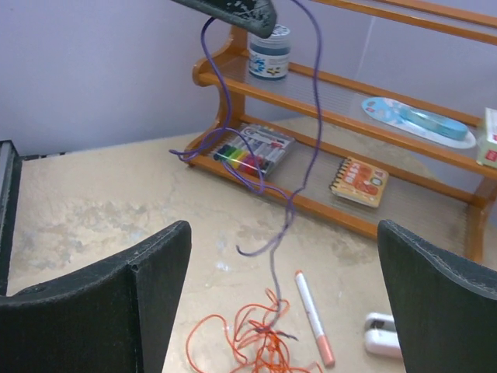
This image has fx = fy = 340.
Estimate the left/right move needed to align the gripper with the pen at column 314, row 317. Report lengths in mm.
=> Right 36 millimetres
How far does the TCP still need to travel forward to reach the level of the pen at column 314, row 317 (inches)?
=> 2 inches
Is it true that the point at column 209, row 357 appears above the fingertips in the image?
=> No
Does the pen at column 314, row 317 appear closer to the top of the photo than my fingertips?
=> No
